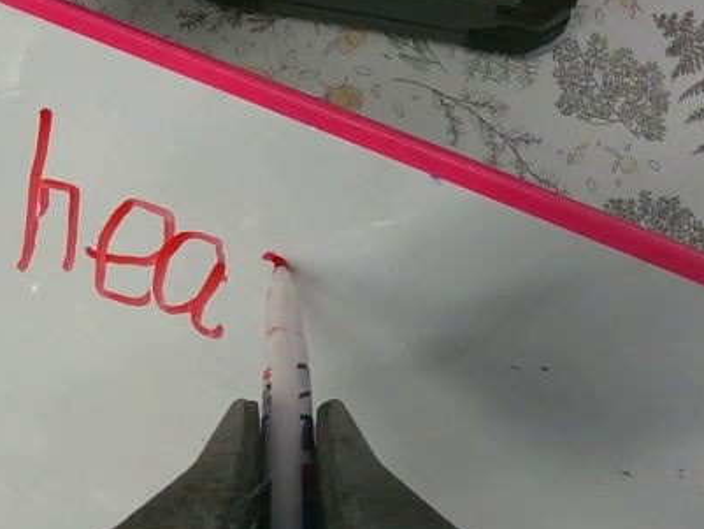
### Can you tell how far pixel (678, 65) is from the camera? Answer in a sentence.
It's roughly 43.4 centimetres from the lens.

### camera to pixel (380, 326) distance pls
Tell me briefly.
About 19.1 centimetres.

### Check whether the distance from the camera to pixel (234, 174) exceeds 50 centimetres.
no

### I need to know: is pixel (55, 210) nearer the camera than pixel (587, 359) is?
no

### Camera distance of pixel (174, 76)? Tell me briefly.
About 18.3 centimetres.

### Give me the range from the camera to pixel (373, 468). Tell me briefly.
Around 10.2 centimetres.

